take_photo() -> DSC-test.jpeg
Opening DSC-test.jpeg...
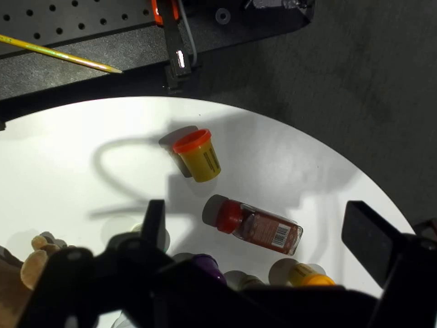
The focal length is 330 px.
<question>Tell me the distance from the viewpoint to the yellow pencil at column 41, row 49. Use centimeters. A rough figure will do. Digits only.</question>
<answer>37</answer>
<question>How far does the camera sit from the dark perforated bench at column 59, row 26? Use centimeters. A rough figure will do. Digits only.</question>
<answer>38</answer>
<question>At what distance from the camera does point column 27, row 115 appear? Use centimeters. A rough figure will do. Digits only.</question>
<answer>39</answer>
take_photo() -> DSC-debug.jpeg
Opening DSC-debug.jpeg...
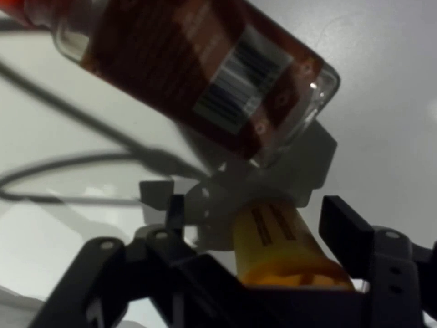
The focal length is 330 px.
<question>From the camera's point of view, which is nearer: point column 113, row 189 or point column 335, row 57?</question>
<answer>point column 335, row 57</answer>
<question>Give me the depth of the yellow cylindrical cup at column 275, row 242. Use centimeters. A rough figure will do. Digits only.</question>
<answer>14</answer>
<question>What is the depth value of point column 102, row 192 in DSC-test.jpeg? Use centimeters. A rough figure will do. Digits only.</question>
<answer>43</answer>
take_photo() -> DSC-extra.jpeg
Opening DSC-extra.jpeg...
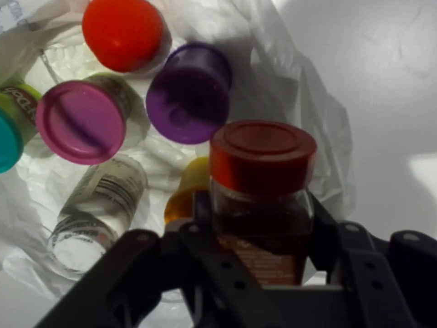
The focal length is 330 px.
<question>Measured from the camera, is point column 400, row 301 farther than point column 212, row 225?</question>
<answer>no</answer>
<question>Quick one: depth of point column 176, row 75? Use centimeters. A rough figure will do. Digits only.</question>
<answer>17</answer>
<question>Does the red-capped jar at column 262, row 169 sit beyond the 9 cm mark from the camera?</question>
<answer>yes</answer>
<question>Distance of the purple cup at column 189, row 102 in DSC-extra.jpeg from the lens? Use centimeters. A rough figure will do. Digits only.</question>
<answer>17</answer>
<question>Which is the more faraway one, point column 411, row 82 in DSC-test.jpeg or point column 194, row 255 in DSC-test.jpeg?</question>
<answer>point column 411, row 82 in DSC-test.jpeg</answer>
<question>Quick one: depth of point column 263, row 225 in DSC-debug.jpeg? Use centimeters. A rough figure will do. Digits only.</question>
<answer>16</answer>
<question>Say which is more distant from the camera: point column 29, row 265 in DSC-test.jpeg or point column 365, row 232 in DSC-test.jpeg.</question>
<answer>point column 29, row 265 in DSC-test.jpeg</answer>
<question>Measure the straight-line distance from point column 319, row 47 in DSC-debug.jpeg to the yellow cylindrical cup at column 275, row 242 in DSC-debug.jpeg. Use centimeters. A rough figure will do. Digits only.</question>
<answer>8</answer>
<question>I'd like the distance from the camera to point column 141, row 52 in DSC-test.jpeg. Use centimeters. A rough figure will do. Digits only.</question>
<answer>41</answer>
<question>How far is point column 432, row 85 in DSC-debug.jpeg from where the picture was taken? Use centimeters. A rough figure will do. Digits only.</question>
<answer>16</answer>
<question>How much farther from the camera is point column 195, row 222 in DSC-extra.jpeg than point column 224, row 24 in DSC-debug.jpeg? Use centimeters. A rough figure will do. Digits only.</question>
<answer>3</answer>
